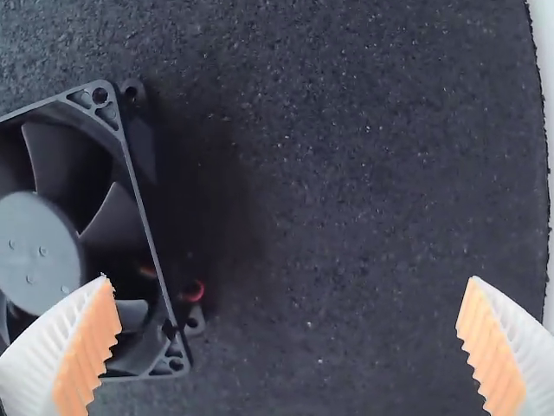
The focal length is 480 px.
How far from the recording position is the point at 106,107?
11.8cm

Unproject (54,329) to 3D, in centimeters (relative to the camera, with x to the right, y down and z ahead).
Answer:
(-5.4, 2.7, 9.9)

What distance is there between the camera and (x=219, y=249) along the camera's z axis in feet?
0.545

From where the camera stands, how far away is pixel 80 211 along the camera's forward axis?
0.436 ft

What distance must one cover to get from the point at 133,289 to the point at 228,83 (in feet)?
0.238

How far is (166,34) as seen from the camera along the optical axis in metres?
0.144

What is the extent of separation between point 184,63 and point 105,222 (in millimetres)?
58

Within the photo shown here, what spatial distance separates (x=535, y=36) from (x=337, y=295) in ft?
0.410

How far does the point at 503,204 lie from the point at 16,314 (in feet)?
0.603

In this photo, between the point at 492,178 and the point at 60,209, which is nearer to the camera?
the point at 60,209

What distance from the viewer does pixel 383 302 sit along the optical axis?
17.2cm

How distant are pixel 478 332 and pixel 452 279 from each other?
0.060 metres

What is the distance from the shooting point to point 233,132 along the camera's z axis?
155mm

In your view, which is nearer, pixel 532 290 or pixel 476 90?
pixel 476 90

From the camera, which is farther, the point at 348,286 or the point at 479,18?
the point at 348,286

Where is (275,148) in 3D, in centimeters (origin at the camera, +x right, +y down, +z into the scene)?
(-0.3, -2.3, 15.6)

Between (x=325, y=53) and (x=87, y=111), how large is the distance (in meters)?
0.077

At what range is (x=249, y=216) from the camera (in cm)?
16.3

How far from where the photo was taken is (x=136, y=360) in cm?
14.4

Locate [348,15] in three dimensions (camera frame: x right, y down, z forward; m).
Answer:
(0.021, -0.067, 0.143)

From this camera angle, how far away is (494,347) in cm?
10.0
